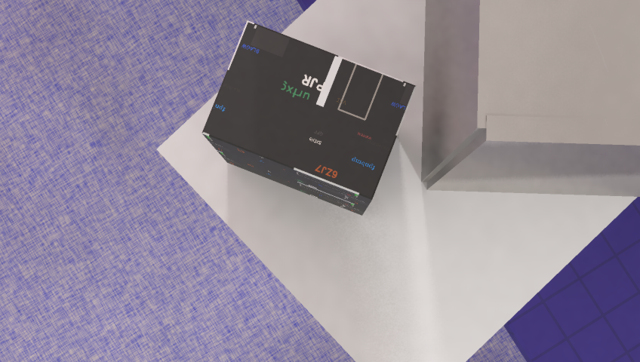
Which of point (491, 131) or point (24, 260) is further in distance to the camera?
point (24, 260)

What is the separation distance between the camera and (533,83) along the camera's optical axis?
0.457m

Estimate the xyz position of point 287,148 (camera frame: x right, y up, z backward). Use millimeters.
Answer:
(-15, 15, -570)

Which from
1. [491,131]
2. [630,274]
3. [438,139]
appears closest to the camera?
[491,131]

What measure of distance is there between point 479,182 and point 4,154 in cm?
95.2

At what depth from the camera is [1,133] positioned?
1473 millimetres

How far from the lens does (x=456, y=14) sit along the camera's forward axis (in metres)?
0.543

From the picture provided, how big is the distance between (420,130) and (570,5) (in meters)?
0.268

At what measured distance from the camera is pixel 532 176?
60.6cm

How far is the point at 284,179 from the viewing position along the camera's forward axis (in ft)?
2.208

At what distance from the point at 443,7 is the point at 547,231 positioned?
177 millimetres

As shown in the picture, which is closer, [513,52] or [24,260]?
[513,52]

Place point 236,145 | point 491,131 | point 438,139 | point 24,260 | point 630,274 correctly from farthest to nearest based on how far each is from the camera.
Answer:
point 24,260, point 630,274, point 438,139, point 236,145, point 491,131

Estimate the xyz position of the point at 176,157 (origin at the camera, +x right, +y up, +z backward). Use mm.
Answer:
(-88, 14, -722)

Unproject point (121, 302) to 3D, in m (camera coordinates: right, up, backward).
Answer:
(-0.243, -0.150, -1.456)

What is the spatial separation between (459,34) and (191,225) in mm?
966

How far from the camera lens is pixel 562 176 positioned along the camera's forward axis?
60.0 centimetres

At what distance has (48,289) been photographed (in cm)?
145.8

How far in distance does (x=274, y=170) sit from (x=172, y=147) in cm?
11.8

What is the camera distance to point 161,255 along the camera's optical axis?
1.461 m

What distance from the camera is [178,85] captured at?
1477 mm

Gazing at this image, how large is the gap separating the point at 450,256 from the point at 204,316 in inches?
30.67
